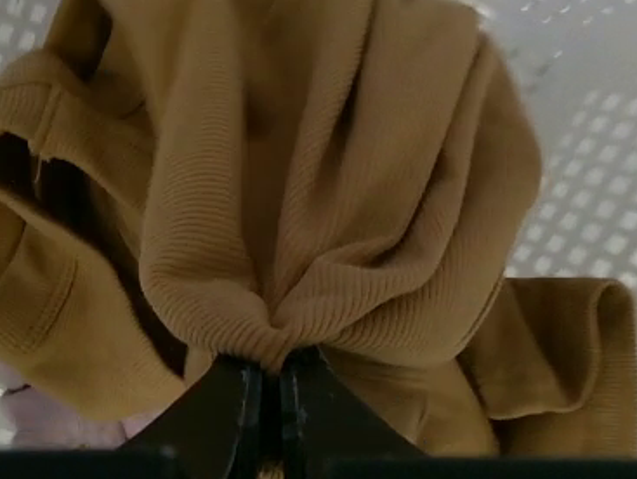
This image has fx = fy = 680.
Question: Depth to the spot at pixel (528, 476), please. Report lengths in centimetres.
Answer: 4.0

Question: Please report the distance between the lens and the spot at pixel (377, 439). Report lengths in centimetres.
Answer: 8.2

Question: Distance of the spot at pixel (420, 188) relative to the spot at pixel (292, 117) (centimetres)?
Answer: 3.1

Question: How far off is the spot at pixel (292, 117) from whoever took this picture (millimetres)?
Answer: 143

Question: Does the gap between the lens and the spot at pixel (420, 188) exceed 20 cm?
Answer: no

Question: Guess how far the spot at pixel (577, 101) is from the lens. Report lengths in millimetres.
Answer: 308

